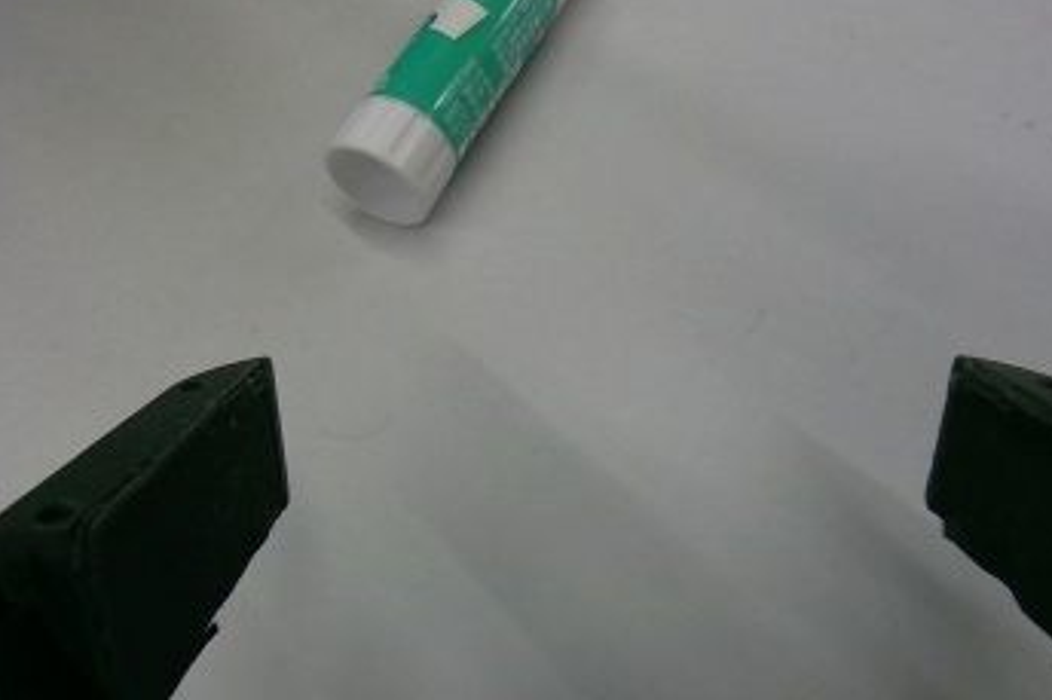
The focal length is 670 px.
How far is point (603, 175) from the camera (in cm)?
15.6
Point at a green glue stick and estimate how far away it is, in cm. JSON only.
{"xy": [408, 136], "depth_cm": 13.7}
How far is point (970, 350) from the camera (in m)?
0.125
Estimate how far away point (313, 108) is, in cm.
17.8
